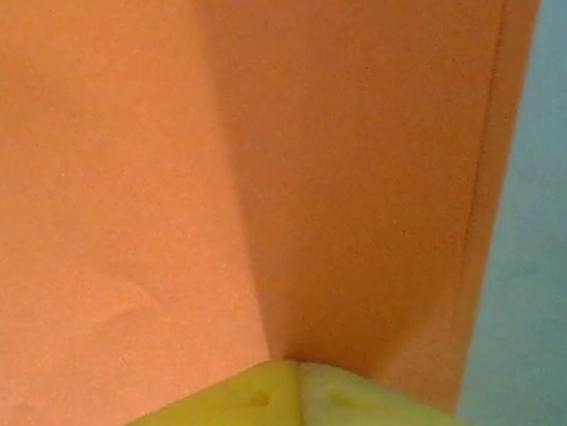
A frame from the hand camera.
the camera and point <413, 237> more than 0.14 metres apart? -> No.
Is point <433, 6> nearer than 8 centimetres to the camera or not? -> Yes.
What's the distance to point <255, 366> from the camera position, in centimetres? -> 9.1
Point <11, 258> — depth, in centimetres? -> 10.6
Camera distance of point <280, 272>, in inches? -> 3.4
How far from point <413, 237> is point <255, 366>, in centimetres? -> 2.9
